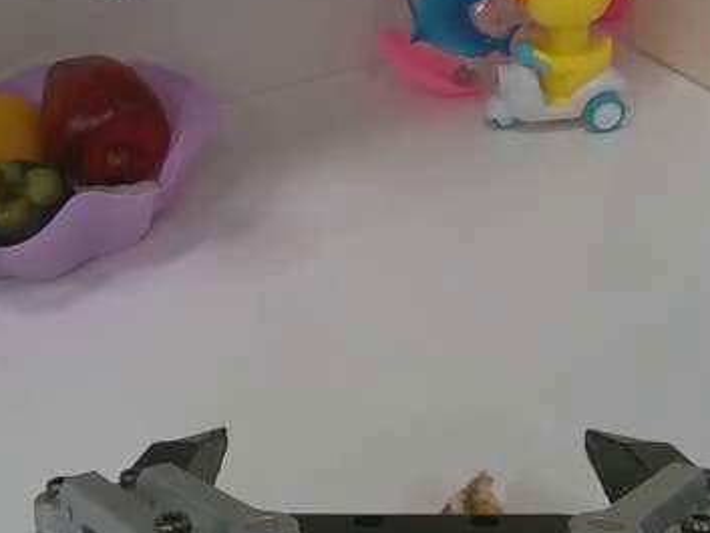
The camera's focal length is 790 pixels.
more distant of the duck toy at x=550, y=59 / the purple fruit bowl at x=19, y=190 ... The duck toy.
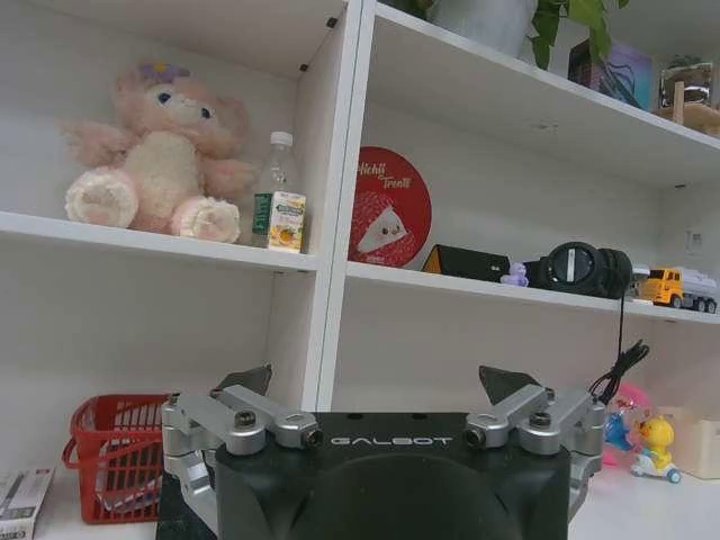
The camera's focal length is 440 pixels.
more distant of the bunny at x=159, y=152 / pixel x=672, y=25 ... Pixel x=672, y=25.
